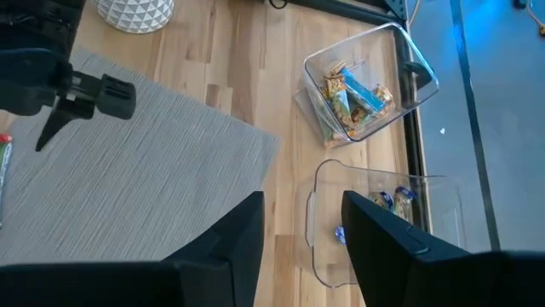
Checking pixel (27, 164) against pixel (486, 35), the one with less depth is pixel (27, 164).
The segment joining pixel (486, 35) and pixel (207, 104) has a length of 260 cm.
The actual distance between pixel (27, 164) and pixel (58, 159) is close to 4 cm.
Pixel (318, 256) is at a depth of 46 cm.
Pixel (74, 161) lies at a distance from pixel (82, 31) of about 22 cm.
The offset in depth of pixel (207, 104) relative to pixel (74, 161) is 8 cm.
